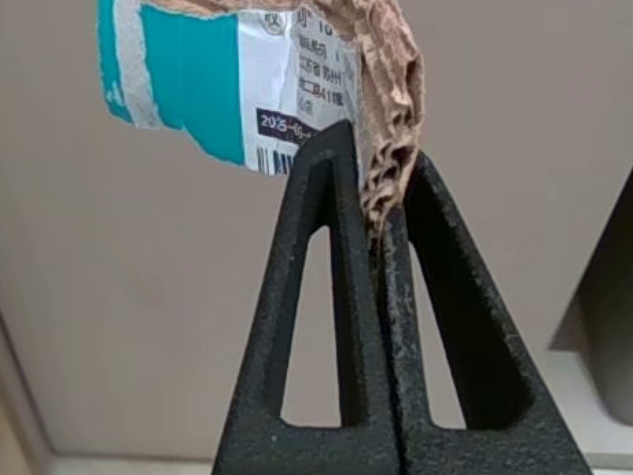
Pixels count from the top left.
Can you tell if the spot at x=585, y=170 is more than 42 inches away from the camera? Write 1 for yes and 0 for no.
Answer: 0
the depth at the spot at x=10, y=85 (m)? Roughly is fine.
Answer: 0.48 meters
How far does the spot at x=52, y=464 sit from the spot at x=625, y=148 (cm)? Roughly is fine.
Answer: 60 centimeters
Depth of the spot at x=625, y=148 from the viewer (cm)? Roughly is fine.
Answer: 52 centimeters
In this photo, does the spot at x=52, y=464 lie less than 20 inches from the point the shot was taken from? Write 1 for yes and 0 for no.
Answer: 0
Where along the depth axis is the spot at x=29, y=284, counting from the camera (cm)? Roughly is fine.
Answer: 62 centimeters
